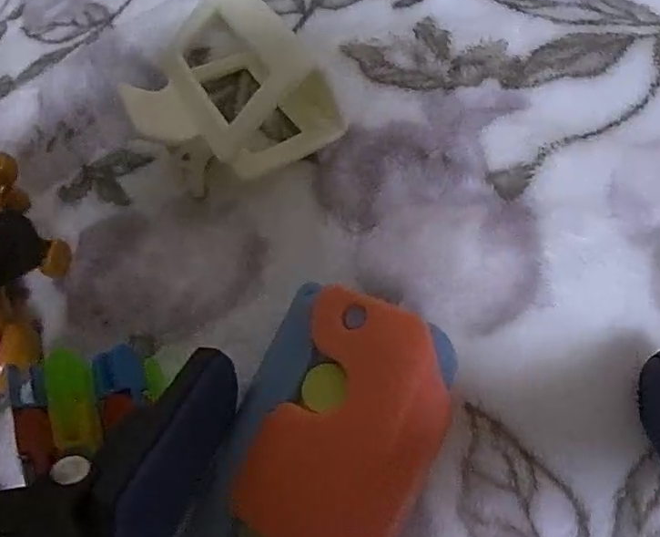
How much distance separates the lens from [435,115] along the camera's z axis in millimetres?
143

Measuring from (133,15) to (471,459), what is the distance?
7.75 inches

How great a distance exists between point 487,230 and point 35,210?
14.7 centimetres

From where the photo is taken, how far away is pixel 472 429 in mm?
115

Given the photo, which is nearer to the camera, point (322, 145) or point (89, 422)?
point (89, 422)

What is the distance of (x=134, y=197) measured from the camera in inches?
6.39

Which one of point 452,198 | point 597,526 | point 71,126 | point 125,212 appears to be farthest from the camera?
point 71,126

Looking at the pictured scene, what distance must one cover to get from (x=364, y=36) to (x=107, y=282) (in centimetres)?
10.5

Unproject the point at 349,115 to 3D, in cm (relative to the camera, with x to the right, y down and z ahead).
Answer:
(0.5, -4.2, 15.1)

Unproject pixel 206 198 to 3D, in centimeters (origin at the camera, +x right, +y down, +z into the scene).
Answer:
(-3.5, -1.9, 15.4)

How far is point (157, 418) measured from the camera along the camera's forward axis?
0.091 metres

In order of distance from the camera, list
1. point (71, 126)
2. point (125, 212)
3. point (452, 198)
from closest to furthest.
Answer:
1. point (452, 198)
2. point (125, 212)
3. point (71, 126)

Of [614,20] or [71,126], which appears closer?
[614,20]

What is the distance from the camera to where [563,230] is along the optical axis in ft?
0.404

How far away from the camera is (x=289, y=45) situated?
0.419 ft

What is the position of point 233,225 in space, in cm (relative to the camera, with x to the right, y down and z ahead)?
(-2.6, -1.1, 14.9)

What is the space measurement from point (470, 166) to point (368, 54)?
49 millimetres

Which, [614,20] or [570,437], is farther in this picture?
[614,20]

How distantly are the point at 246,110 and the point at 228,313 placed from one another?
0.050 metres

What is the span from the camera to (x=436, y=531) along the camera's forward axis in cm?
10.9

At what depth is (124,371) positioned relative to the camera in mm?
113

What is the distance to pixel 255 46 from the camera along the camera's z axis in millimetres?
132

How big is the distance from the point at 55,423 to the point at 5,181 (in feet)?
0.303
